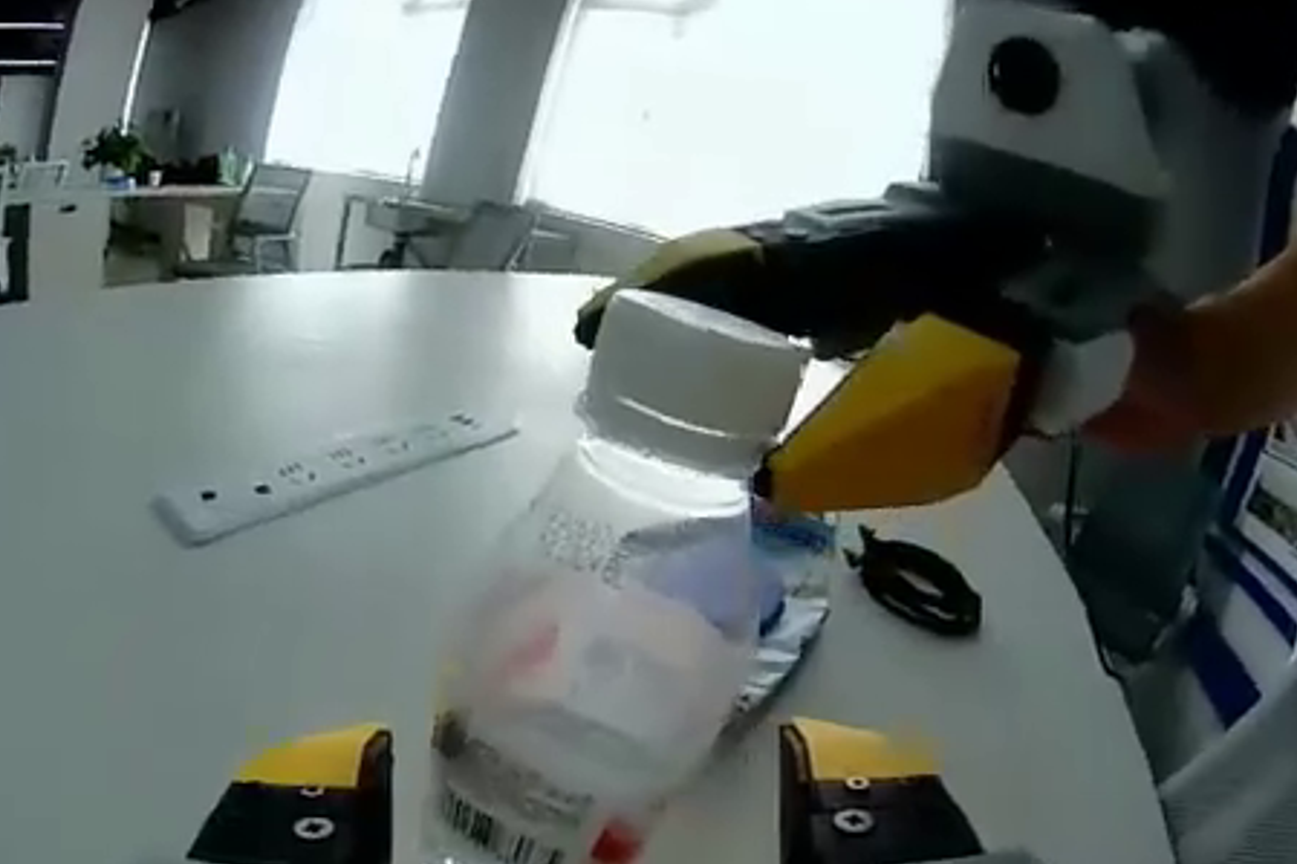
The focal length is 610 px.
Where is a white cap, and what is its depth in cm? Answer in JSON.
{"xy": [694, 382], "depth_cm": 8.1}
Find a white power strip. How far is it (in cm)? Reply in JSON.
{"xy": [206, 512], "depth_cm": 28.6}
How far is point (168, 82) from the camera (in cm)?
397.2
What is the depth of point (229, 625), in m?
0.22
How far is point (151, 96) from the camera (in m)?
4.10
